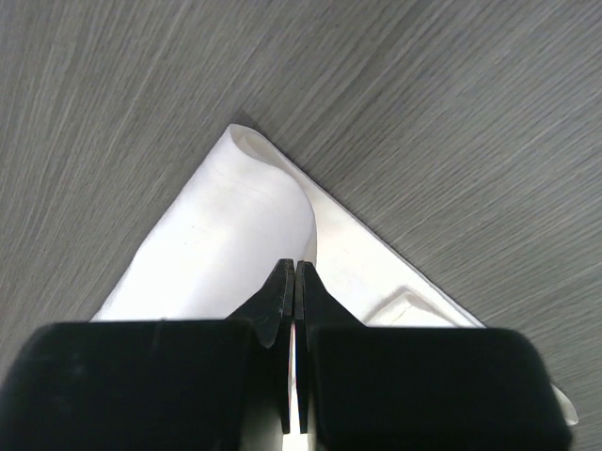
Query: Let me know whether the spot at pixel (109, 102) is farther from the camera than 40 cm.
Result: Nope
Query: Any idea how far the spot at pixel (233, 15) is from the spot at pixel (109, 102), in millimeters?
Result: 91 mm
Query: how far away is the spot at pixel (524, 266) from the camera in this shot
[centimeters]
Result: 18.6 cm
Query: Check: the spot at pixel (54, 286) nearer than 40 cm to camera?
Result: Yep
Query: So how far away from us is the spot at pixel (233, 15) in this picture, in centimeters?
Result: 16.9 cm
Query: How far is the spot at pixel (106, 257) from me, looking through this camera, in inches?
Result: 10.5 in
